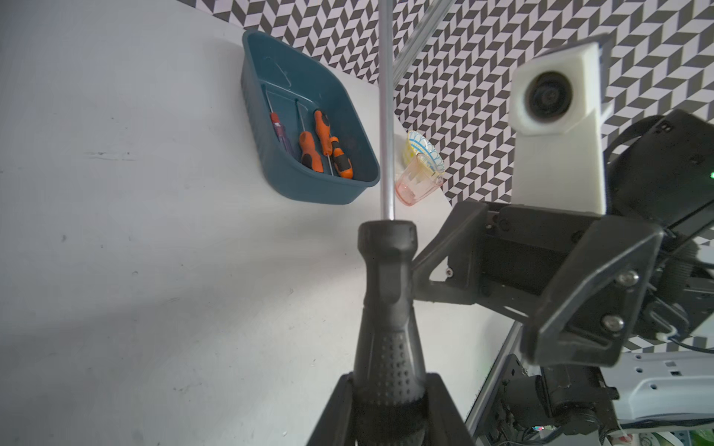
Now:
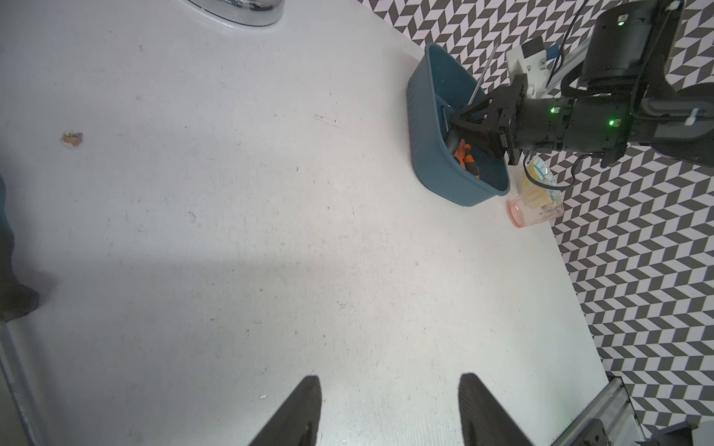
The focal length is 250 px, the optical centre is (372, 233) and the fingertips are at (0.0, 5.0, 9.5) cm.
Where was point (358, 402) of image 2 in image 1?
out of view
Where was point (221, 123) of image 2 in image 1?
out of view
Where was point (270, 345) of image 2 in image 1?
out of view
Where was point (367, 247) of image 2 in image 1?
[213, 300]
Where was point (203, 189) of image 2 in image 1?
out of view
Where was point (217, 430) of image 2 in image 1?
out of view
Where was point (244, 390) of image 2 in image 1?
out of view
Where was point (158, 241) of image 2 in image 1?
out of view
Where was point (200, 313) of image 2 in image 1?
out of view
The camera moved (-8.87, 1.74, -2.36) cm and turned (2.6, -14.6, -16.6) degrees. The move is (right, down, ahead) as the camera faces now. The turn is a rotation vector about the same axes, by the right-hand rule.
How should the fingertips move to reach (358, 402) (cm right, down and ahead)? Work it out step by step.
Same point in image 1: out of view, so can't triangulate
Depth by eye ≈ 21.1 cm
Right of the camera ≈ -1.3 cm
Down from the camera ≈ 13.3 cm
From the fingertips = (right, down, depth) − fingertips = (-1.3, 13.3, 21.1) − (0.0, 5.0, 9.5) = (-1.3, 8.3, 11.6) cm
Between the fingers? no
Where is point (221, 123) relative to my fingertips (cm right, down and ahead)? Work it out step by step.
Same point in image 1: out of view, so can't triangulate
Depth by eye ≈ 23.0 cm
Right of the camera ≈ -14.0 cm
Down from the camera ≈ -9.6 cm
From the fingertips = (right, down, depth) − fingertips = (-14.0, -9.6, 23.0) − (0.0, 5.0, 9.5) = (-14.0, -14.6, 13.5) cm
Between the fingers? no
